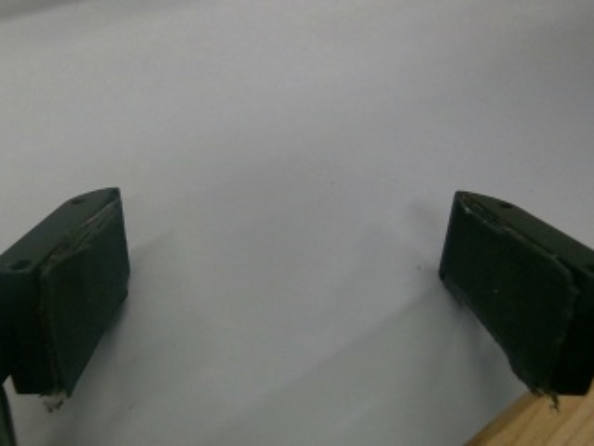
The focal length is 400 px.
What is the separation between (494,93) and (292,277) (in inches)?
4.24

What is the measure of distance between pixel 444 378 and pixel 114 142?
0.114 m

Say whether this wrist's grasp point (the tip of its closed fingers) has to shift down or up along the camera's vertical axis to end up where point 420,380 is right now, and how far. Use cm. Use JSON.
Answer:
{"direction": "down", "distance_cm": 3.3}

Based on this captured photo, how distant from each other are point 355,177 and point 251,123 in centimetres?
3.9

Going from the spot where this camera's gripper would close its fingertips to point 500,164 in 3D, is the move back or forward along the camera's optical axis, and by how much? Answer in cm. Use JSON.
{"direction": "forward", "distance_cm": 2.1}

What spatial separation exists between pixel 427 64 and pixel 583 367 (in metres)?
0.127

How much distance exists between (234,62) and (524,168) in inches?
4.19

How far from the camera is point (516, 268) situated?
72 millimetres

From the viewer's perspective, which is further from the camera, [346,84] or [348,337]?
[346,84]

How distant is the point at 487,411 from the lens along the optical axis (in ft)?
0.298

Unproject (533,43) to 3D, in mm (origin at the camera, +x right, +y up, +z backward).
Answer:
(97, 74, -175)

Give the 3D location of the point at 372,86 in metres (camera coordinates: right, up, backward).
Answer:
(0.027, 0.050, -0.150)

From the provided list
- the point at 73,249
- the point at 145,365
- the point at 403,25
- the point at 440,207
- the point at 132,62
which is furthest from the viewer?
the point at 403,25

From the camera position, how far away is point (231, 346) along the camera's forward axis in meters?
0.092

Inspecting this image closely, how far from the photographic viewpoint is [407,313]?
0.334ft

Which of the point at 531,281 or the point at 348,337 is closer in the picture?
the point at 531,281

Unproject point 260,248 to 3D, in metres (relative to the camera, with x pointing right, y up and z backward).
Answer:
(-0.010, -0.007, -0.108)

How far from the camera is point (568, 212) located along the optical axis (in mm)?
125

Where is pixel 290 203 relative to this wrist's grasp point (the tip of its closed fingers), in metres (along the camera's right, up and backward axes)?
(-0.002, 0.008, -0.005)

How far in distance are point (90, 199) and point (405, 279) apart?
78 millimetres

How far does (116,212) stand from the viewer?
0.268 feet

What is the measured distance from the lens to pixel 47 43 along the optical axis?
149mm

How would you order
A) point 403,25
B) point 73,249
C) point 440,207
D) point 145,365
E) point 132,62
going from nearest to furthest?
point 73,249 < point 145,365 < point 440,207 < point 132,62 < point 403,25

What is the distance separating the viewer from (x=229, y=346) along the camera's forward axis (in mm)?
92

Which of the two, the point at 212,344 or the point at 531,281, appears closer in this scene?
the point at 531,281

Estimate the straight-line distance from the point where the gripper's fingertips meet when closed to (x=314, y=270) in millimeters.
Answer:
13

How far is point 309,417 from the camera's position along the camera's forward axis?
0.086 metres
